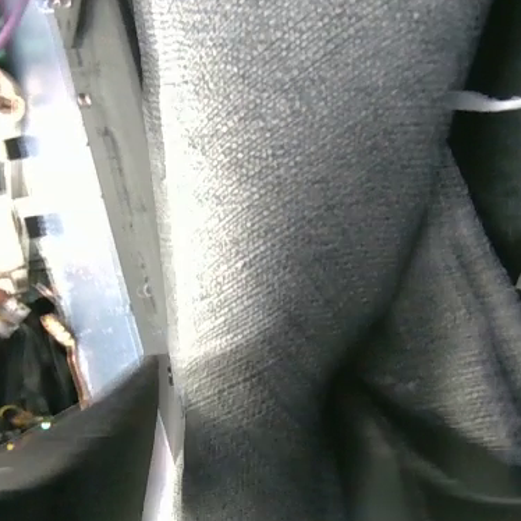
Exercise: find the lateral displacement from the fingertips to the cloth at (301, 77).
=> right 1.0 cm
